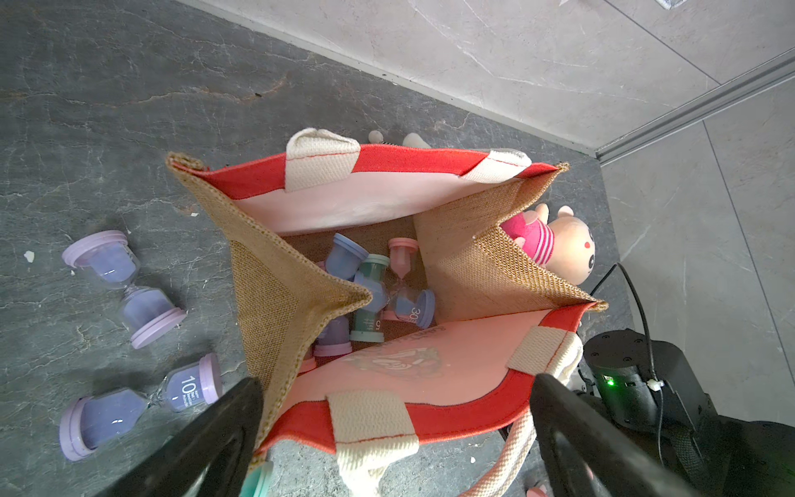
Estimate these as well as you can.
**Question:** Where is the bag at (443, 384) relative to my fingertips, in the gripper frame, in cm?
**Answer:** 3.1 cm to the right / 7.8 cm down / 6.3 cm forward

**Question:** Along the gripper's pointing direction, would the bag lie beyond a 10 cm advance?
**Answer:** no

